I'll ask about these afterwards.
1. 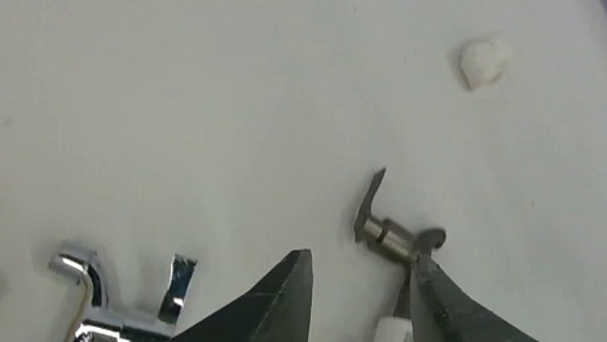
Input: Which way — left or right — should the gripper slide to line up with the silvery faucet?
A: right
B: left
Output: B: left
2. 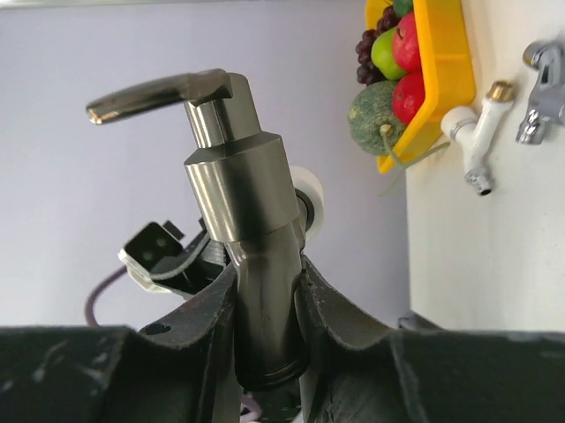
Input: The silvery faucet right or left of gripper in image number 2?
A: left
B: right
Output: B: right
